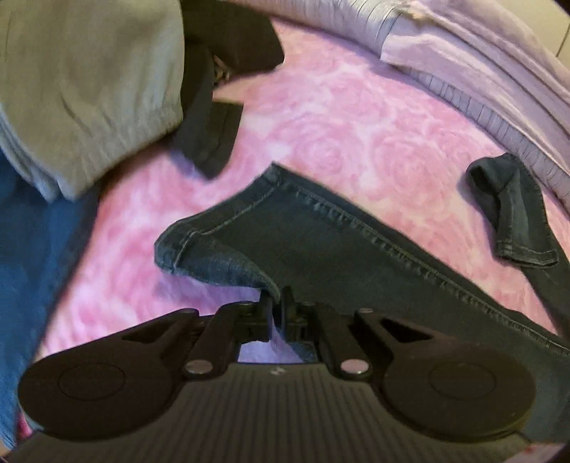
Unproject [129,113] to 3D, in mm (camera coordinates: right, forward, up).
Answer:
(-124, 183, 91)

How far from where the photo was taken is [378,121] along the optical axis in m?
0.317

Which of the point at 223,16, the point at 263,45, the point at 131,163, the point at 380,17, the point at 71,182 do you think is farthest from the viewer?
the point at 380,17

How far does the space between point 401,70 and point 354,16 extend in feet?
0.486

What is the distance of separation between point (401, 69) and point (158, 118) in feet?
1.490

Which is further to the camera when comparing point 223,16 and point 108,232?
point 223,16

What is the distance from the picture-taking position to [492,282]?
21.2 cm

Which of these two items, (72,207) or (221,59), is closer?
(72,207)

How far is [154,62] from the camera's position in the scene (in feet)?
0.615

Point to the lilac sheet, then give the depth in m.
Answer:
(481,71), 0.304 m

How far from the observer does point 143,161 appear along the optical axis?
21.6 cm

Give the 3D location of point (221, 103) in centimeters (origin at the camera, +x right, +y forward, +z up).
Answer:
(-6.1, 26.3, 12.9)

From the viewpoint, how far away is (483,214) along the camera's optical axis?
0.853ft

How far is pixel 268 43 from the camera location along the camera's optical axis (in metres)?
0.318

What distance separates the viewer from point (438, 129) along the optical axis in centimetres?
33.7

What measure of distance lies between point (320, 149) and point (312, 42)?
1.129 feet

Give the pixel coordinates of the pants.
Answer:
[356,256]

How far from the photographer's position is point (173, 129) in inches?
9.03

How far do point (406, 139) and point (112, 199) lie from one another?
1.115 ft
